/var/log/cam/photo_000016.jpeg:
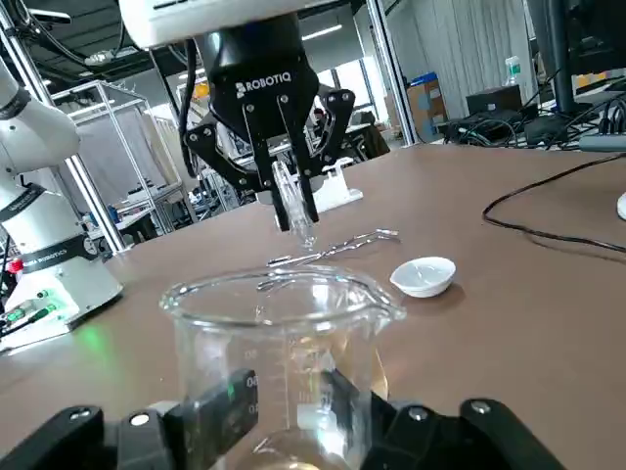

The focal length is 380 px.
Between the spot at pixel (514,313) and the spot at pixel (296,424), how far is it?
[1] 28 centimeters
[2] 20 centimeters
1
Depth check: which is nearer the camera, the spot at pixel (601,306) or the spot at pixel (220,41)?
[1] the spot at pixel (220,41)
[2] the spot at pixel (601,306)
1
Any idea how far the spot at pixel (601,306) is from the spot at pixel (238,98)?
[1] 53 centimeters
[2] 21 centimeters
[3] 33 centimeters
3
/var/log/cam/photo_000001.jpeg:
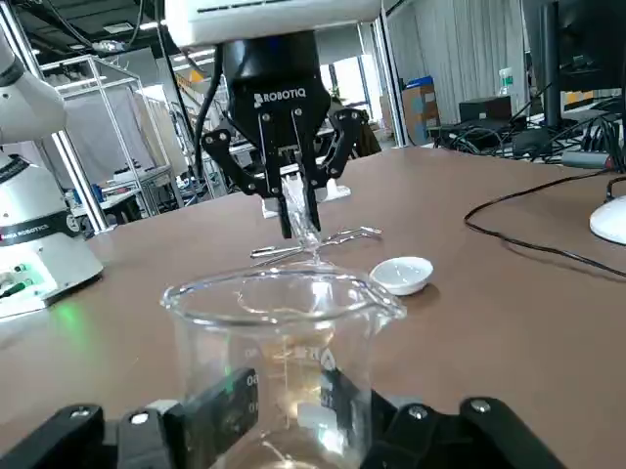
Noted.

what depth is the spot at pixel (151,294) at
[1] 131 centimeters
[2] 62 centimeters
2
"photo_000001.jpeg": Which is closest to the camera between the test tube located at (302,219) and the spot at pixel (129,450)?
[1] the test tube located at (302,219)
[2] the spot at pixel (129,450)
2
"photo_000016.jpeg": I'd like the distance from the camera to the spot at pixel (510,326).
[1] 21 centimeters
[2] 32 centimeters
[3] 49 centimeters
2
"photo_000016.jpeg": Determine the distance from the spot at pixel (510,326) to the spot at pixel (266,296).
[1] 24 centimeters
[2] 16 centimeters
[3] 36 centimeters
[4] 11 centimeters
1
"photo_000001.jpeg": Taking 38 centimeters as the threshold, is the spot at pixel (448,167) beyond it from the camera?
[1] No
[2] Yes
2
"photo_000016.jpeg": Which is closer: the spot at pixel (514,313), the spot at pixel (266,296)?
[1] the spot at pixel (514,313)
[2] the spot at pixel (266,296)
2
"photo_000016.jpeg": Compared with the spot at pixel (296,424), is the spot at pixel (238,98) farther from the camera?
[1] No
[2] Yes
2
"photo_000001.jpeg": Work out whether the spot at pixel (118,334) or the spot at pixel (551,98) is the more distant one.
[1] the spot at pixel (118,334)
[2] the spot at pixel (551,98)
2
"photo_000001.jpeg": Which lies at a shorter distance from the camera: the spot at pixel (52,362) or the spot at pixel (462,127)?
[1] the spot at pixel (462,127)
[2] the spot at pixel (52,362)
2
